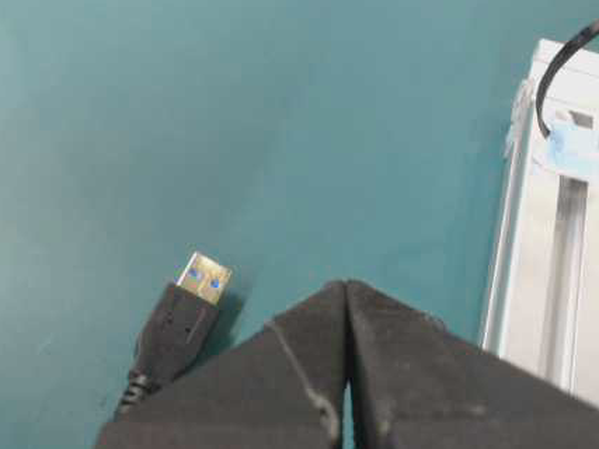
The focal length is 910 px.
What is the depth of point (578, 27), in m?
0.34
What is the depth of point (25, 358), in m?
0.23
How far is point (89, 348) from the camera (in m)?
0.24
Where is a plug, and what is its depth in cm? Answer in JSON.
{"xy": [184, 323], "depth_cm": 23.7}
